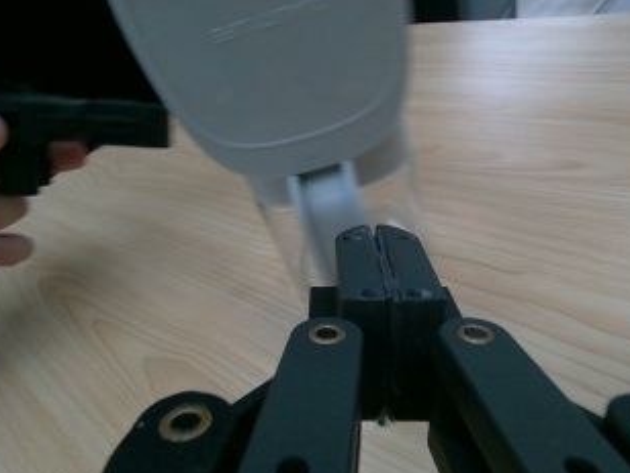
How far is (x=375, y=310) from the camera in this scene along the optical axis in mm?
80

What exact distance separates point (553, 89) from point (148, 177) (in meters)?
0.35

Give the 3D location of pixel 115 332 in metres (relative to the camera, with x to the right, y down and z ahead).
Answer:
(-0.114, 0.055, 0.261)

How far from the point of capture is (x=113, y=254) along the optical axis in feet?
1.08

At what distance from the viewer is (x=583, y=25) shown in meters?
0.39

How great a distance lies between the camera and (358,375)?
0.06 meters

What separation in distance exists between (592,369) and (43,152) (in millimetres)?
283

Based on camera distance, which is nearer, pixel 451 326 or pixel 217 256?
pixel 451 326

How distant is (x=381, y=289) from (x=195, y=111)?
0.254 feet

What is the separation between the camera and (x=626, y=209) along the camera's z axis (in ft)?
0.71

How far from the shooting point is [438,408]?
7.6 centimetres

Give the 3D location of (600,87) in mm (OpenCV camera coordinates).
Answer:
(206, -108, 309)

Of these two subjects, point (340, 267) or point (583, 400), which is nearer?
point (340, 267)

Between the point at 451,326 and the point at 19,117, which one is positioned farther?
the point at 19,117

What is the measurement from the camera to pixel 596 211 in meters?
0.22

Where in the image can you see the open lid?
(264,64)

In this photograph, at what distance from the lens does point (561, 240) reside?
0.703 feet
